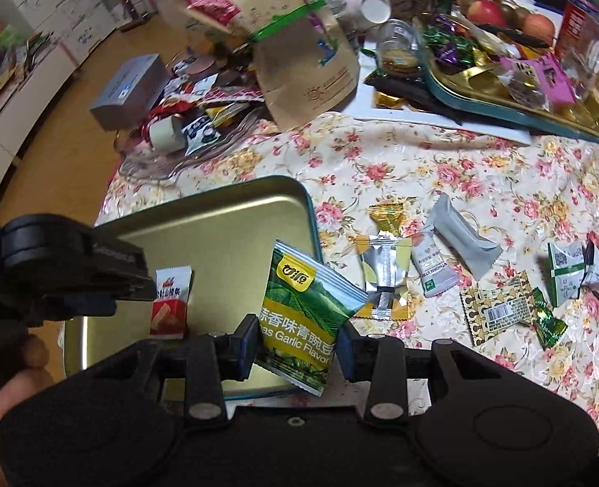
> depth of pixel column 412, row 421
About 5.2 centimetres from the camera.
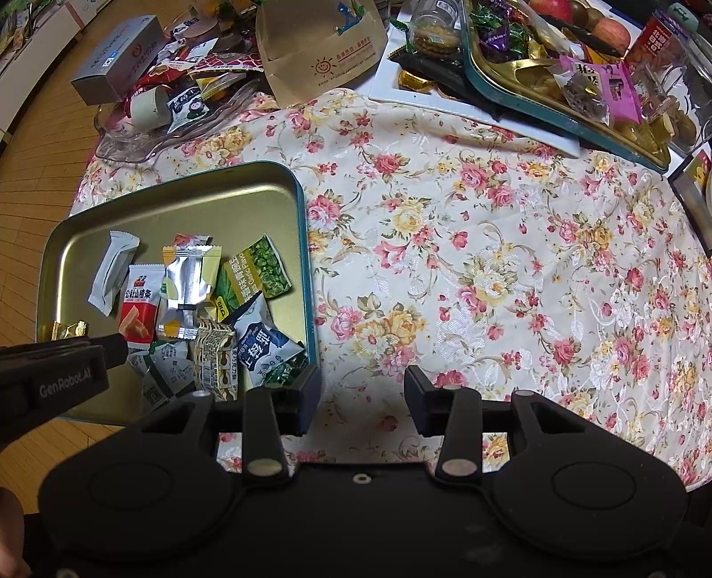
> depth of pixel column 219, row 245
About 25.9 centimetres from the camera.
